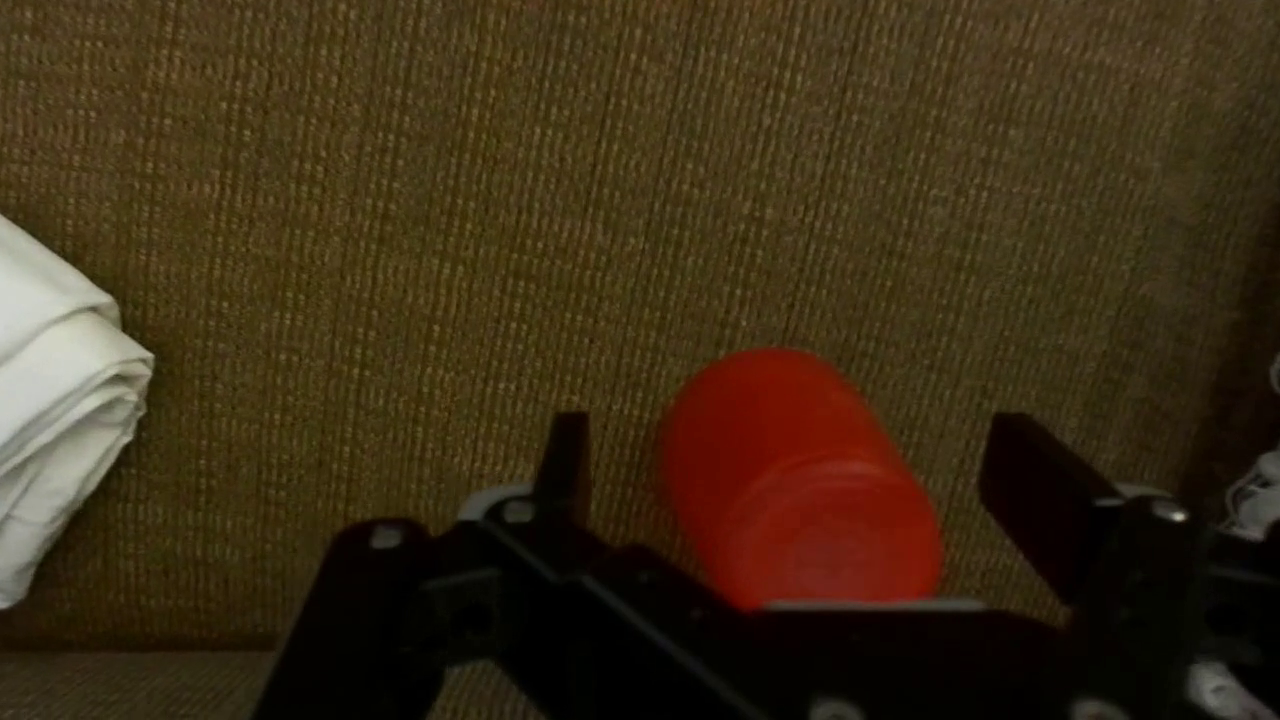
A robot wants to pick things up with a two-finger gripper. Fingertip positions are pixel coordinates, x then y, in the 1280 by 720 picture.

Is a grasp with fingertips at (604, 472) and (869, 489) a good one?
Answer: No

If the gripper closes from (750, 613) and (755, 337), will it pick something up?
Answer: Yes

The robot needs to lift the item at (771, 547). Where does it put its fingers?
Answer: [[774, 334], [783, 612]]

